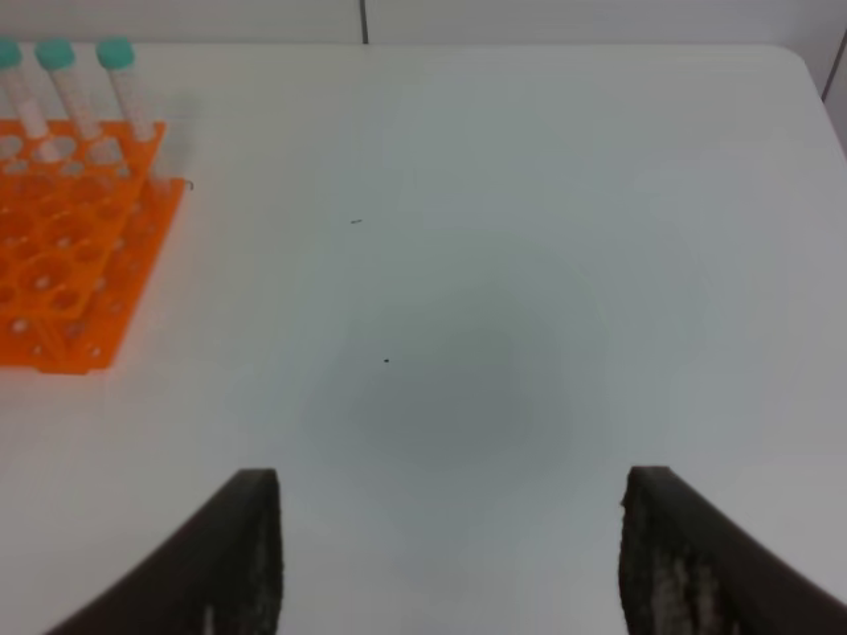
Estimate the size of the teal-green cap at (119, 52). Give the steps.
Actual size: about 1.9 cm
Endpoints: (99, 58), (132, 49)
Size in pixels = sqrt((132 - 99)^2 + (58 - 49)^2) = 34 px
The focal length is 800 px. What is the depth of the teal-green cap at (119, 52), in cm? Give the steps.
Depth = focal length * actual size / size in pixels = 800 * 1.9 / 34 = 44.7 cm
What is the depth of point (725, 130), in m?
0.599
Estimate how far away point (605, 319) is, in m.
0.481
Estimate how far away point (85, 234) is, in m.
0.456
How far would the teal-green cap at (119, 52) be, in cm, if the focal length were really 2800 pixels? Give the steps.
Depth = focal length * actual size / size in pixels = 2800 * 1.9 / 34 = 156.5 cm
